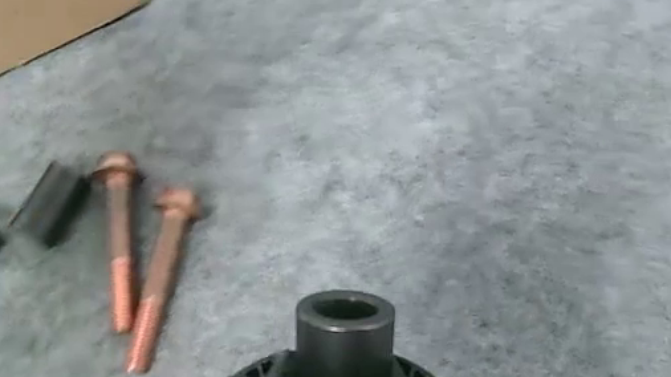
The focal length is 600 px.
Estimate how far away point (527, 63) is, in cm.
25.3
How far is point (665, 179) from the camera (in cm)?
23.1
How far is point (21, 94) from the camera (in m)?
0.282
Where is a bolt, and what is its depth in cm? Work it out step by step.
Location: (179, 202)
Edges: (146, 371), (181, 189)
Span in the image = sqrt((181 - 146)^2 + (371 - 189)^2) = 185 px
Actual span ≈ 7.3 cm
Distance from the camera = focal length * actual span / span in the image = 600 * 7.3 / 185 = 23.7 cm
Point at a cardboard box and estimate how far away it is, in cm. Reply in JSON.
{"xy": [11, 7], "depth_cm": 25.9}
